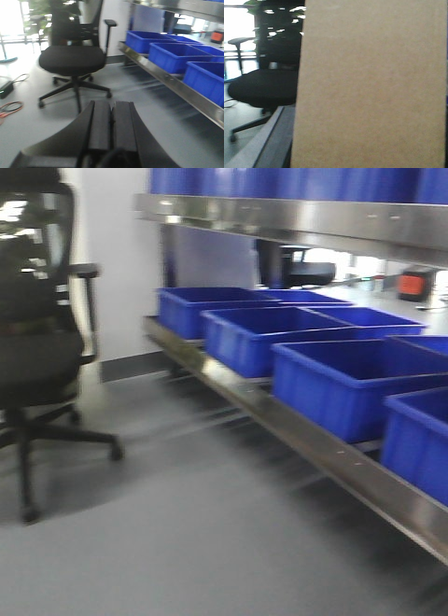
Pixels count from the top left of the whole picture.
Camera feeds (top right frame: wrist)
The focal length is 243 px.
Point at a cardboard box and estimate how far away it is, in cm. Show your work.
Position in the image: (370, 68)
Endpoints: (300, 61), (446, 64)
Size in the image = √((446 - 300)² + (64 - 61)²) = 146 px
Physical size ≈ 4.9 cm
Depth = focal length · physical size / size in the image = 243 · 4.9 / 146 = 8.2 cm
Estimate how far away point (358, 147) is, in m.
0.083
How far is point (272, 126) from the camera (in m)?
0.091
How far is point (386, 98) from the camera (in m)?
0.086
